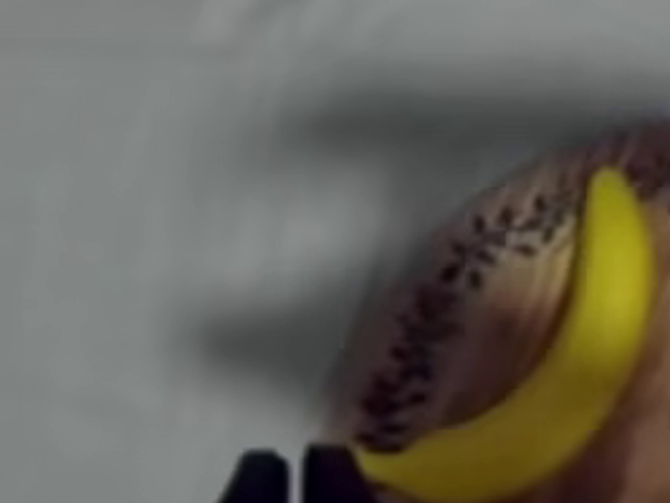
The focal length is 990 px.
- For this image, determine the depth of the banana at (539, 377).
- roughly 34.0 centimetres
- For this image, determine the depth of the point at (403, 451).
- roughly 36.3 centimetres
- For this image, determine the depth of the point at (484, 122).
- roughly 38.8 centimetres
- For this image, determine the depth of the point at (537, 342).
- roughly 36.7 centimetres
- For this image, determine the depth of the point at (668, 248).
- roughly 35.6 centimetres
